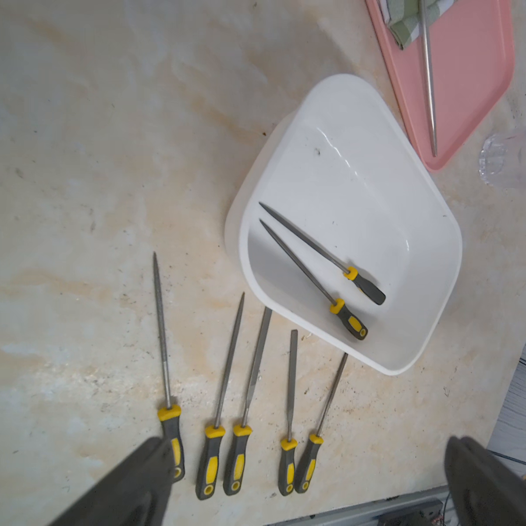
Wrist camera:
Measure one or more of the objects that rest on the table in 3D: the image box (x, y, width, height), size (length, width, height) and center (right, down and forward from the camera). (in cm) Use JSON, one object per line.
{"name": "white plastic bin", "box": [225, 75, 237, 300], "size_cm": [24.5, 16.5, 6.4], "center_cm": [8.2, -1.5, 26.5]}

